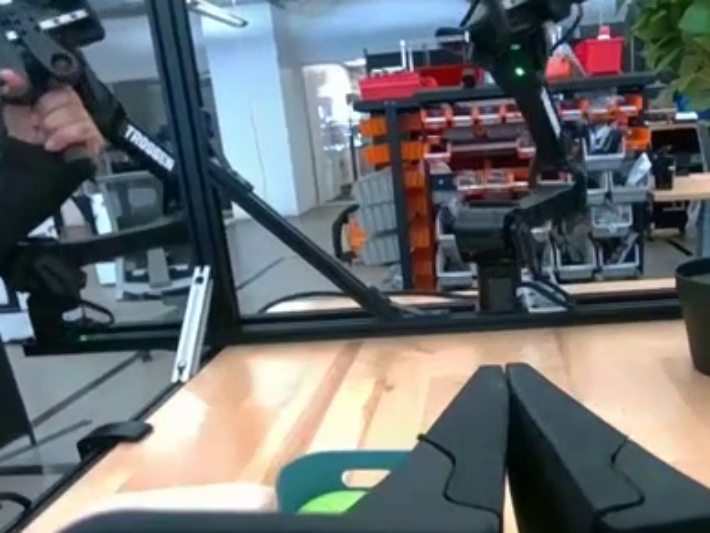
The estimated depth of the spot at pixel column 57, row 491 from the camera is 0.5 m.
The real-world distance between the spot at pixel column 321, row 178 and the spot at pixel column 279, row 19 is approximately 1.3 m.
Of the spot at pixel column 524, row 54 and the spot at pixel column 432, row 6, the more remote from the camera is the spot at pixel column 432, row 6.
The distance between the lens and the spot at pixel column 255, row 116 is 5.2 m.
The segment joining the spot at pixel column 394, row 224 and the spot at pixel column 255, row 116 has a length of 2.8 m.
Measured point to point, the spot at pixel column 524, row 54 and the spot at pixel column 432, row 6 are 4.6 m apart.
The camera depth at the spot at pixel column 279, row 19 is 5.1 m.
